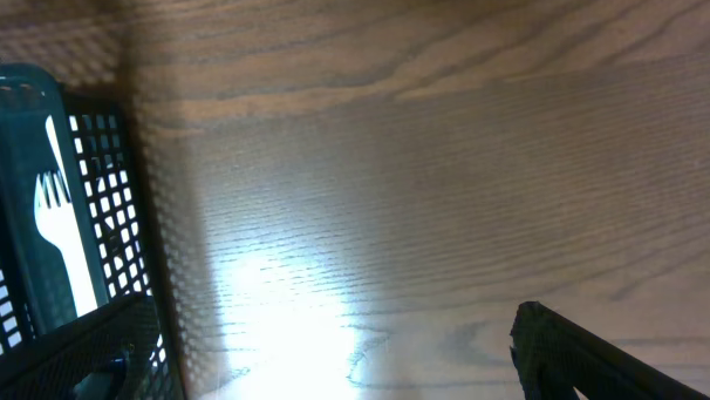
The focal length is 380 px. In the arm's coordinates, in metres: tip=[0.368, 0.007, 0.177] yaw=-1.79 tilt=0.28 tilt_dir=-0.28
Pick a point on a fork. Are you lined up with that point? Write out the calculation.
Fork: pixel (52, 201)
Where the gripper would land: (328, 196)
Gap right in the picture ≈ -0.197 m
Gap up in the picture ≈ -0.003 m
Picture right, in the arm's axes = (cos(yaw), sin(yaw)) = (cos(-1.79), sin(-1.79)) = (-0.217, -0.976)
Picture up, in the arm's axes = (-sin(yaw), cos(yaw)) = (0.976, -0.217)
Move = gap right · picture right + gap up · picture up = -0.197 · (-0.217, -0.976) + (-0.003) · (0.976, -0.217) = (0.040, 0.193) m
Target = tip + move = (0.368, 0.007) + (0.040, 0.193) = (0.408, 0.200) m
Distance to move = √(0.040² + 0.193²) = 0.197 m
Lined up (within 0.02 m)? 0.197 ≥ 0.02, so no
